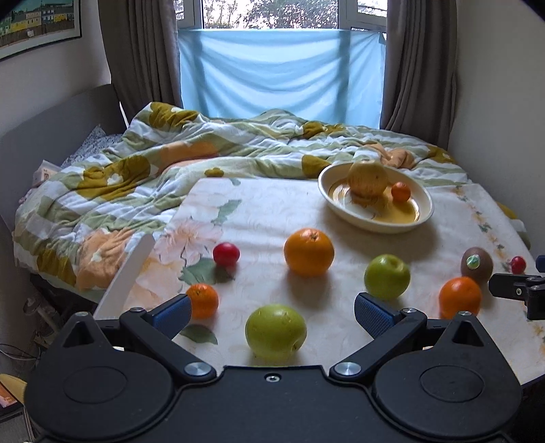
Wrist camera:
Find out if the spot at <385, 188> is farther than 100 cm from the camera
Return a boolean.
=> false
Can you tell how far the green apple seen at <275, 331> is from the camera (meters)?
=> 0.192 m from the camera.
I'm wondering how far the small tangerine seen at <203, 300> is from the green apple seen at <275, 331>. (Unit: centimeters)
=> Approximately 8.3 cm.
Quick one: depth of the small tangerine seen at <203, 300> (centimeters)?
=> Somewhere near 23.5 cm.
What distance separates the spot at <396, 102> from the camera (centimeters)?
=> Close to 118.4 cm.
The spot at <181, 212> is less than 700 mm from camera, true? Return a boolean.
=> true
